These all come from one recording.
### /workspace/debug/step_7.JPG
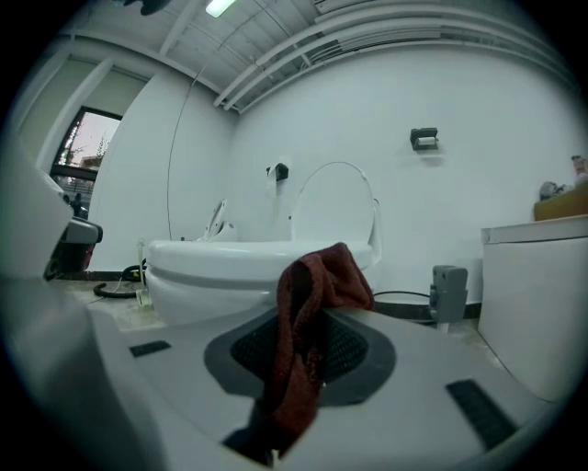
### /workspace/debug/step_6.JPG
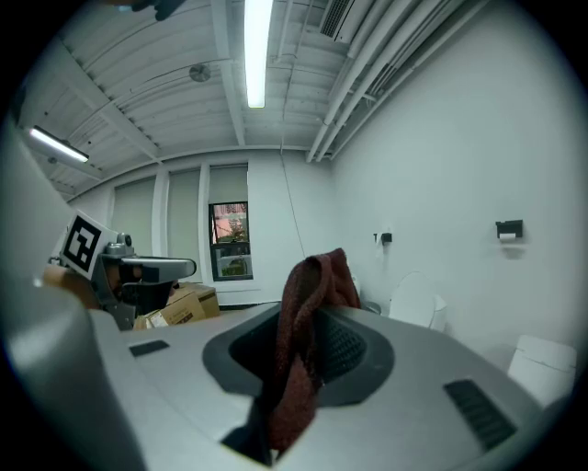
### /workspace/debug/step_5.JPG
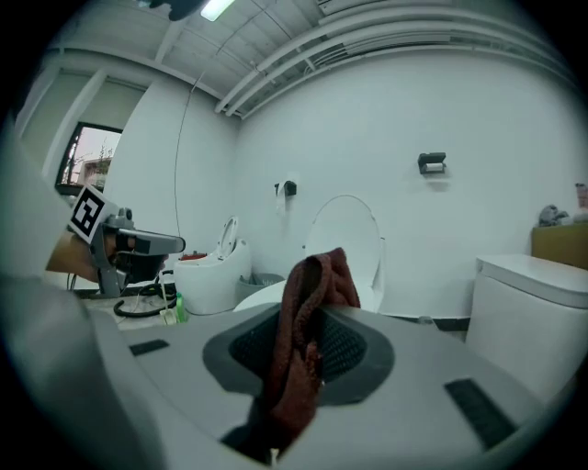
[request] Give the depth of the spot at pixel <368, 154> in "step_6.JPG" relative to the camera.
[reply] 151 centimeters
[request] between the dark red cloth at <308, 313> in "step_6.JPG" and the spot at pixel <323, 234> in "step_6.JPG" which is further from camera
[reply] the spot at pixel <323, 234> in "step_6.JPG"
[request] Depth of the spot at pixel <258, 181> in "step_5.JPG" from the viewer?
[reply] 154 centimeters
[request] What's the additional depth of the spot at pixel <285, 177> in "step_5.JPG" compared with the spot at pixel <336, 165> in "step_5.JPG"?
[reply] 29 centimeters
